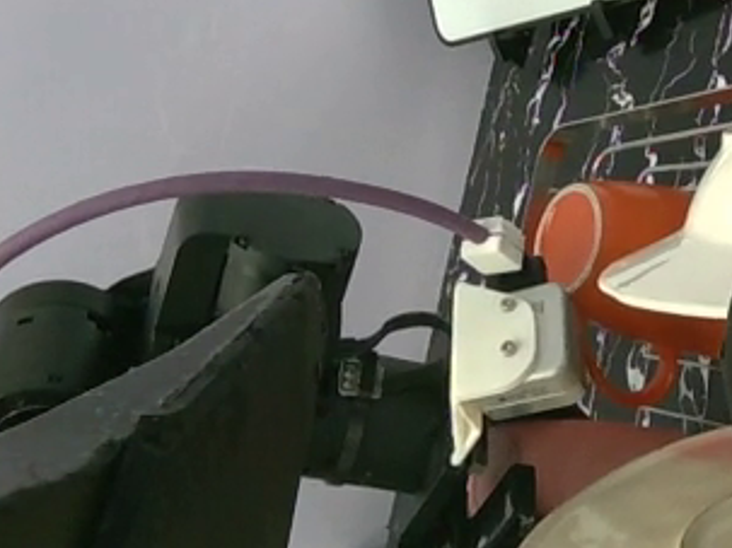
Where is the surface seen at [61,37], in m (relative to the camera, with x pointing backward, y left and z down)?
(-0.824, 0.252, -0.199)

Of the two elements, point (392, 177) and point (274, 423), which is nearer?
point (274, 423)

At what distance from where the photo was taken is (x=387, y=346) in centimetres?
91.6

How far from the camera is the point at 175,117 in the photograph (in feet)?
2.82

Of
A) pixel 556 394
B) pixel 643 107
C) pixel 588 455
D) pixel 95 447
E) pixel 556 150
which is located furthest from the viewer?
pixel 556 150

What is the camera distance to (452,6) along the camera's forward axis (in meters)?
0.84

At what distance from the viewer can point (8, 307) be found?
408 millimetres

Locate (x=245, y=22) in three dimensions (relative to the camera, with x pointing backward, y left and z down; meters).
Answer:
(-0.873, 0.109, -0.229)

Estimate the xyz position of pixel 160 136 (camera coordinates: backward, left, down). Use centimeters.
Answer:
(-85.6, 17.6, -12.1)

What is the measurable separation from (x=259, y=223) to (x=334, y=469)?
113 millimetres

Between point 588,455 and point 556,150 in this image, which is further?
point 556,150

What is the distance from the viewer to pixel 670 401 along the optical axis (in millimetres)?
547

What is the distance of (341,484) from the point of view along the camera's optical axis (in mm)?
417

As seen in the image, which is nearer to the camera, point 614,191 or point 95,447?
point 95,447

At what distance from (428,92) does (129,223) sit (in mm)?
305

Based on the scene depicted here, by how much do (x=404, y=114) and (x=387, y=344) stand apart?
8.76 inches

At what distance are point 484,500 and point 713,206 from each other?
18.2cm

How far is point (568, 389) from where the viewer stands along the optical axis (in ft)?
1.14

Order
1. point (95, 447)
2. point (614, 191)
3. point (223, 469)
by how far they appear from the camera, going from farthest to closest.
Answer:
point (614, 191) > point (223, 469) > point (95, 447)

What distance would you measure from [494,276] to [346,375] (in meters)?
0.08

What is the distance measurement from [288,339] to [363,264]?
0.78m

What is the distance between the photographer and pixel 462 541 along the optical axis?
405 mm

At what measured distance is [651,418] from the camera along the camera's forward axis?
561 mm
